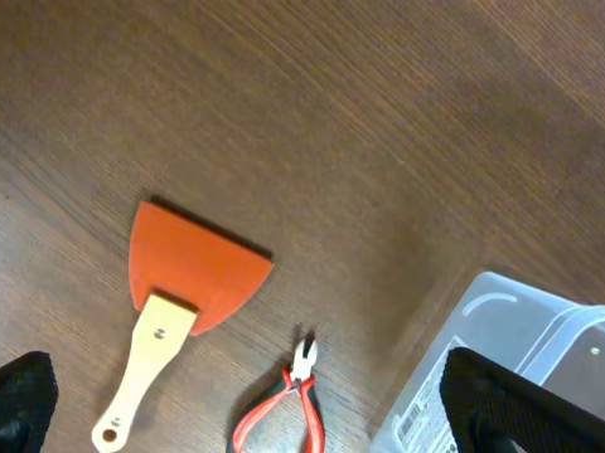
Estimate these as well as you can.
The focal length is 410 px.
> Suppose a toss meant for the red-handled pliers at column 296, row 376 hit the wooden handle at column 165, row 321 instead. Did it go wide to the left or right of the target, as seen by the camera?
left
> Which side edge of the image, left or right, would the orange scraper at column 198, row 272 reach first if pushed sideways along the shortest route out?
left
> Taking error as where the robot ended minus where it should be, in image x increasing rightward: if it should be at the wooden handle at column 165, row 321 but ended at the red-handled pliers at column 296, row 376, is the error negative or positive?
positive
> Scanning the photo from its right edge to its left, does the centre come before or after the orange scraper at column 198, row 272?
before
